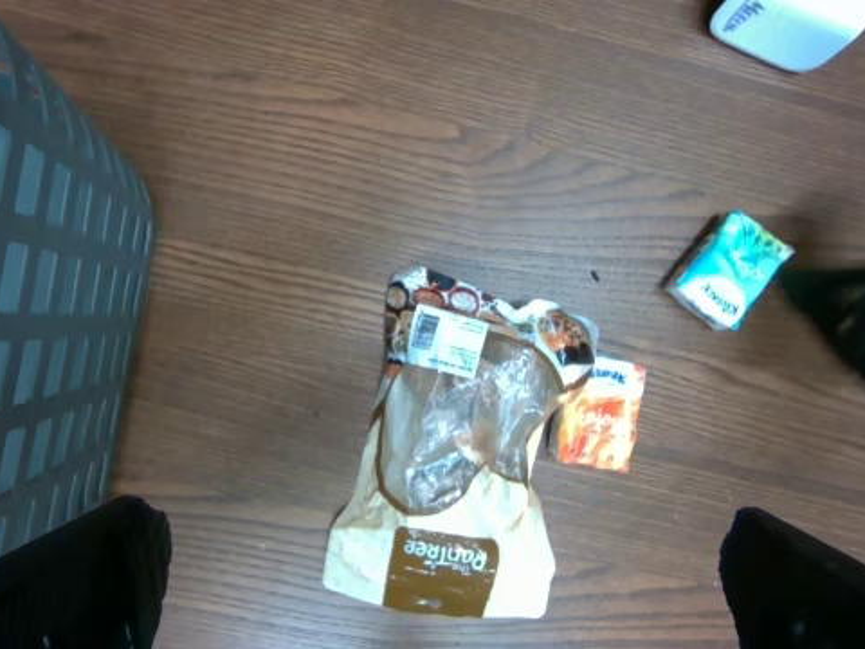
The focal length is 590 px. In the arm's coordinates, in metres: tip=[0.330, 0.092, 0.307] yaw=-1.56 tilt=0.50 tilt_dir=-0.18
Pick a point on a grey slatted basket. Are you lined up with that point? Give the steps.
Grey slatted basket: pixel (8, 213)
Going straight down, the gripper lands at: (392, 392)
Gap right in the image ≈ -0.141 m
Gap up in the image ≈ 0.077 m
Image right, in the arm's axes = (cos(yaw), sin(yaw)) = (cos(-1.56), sin(-1.56)) = (0.011, -1.000)
Image up, in the arm's axes = (-sin(yaw), cos(yaw)) = (1.000, 0.011)
Move = gap right × image right + gap up × image up = -0.141 × (0.011, -1.000) + 0.077 × (1.000, 0.011) = (0.075, 0.142) m
New position = tip + move = (0.330, 0.092) + (0.075, 0.142) = (0.405, 0.234) m
Distance to move = √(0.075² + 0.142²) = 0.161 m
Lined up (within 0.02 m)? 0.161 ≥ 0.02, so no
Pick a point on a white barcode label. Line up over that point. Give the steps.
White barcode label: pixel (447, 334)
Going straight down, the gripper lands at: (392, 392)
Gap right in the image ≈ 0.034 m
Gap up in the image ≈ 0.039 m
Image right, in the arm's axes = (cos(yaw), sin(yaw)) = (cos(-1.56), sin(-1.56)) = (0.011, -1.000)
Image up, in the arm's axes = (-sin(yaw), cos(yaw)) = (1.000, 0.011)
Move = gap right × image right + gap up × image up = 0.034 × (0.011, -1.000) + 0.039 × (1.000, 0.011) = (0.039, -0.034) m
New position = tip + move = (0.330, 0.092) + (0.039, -0.034) = (0.369, 0.058) m
Distance to move = √(0.039² + (-0.034)²) = 0.052 m
Lined up to begin with (within 0.02 m)? 0.052 ≥ 0.02, so no
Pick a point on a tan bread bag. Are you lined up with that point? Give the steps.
Tan bread bag: pixel (440, 547)
Going straight down, the gripper lands at: (392, 392)
Gap right in the image ≈ 0.031 m
Gap up in the image ≈ -0.097 m
Image right, in the arm's axes = (cos(yaw), sin(yaw)) = (cos(-1.56), sin(-1.56)) = (0.011, -1.000)
Image up, in the arm's axes = (-sin(yaw), cos(yaw)) = (1.000, 0.011)
Move = gap right × image right + gap up × image up = 0.031 × (0.011, -1.000) + (-0.097) × (1.000, 0.011) = (-0.097, -0.032) m
New position = tip + move = (0.330, 0.092) + (-0.097, -0.032) = (0.233, 0.060) m
Distance to move = √((-0.097)² + (-0.032)²) = 0.102 m
Lined up (within 0.02 m)? 0.102 ≥ 0.02, so no
